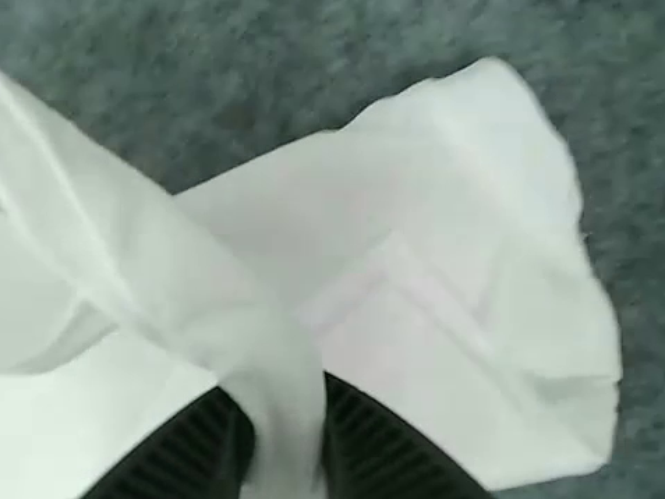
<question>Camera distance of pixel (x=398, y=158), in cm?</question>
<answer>approx. 16.1 centimeters</answer>
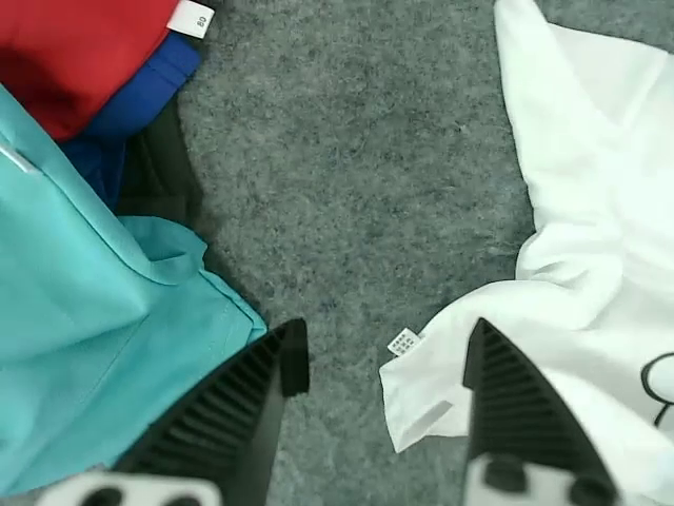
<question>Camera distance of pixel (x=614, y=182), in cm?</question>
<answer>approx. 22.0 centimeters</answer>
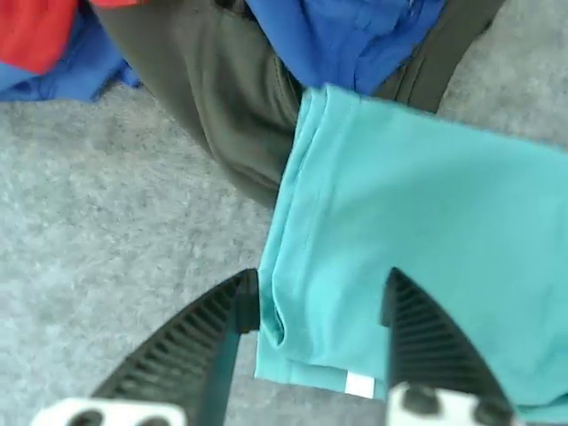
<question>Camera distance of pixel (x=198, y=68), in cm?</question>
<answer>approx. 16.1 centimeters</answer>
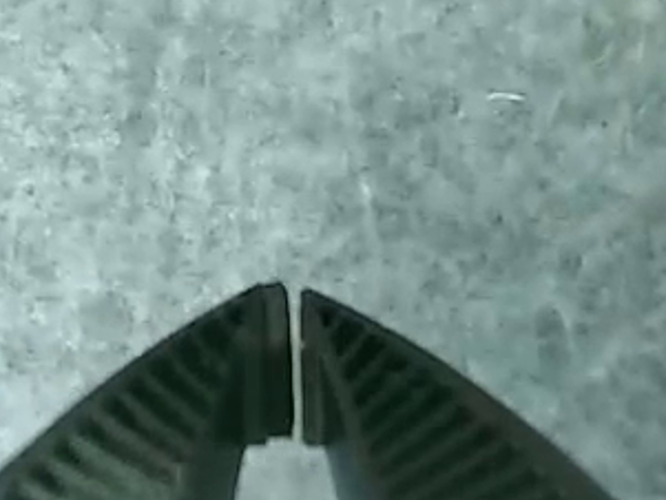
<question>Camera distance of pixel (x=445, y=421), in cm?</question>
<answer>approx. 10.9 centimeters</answer>
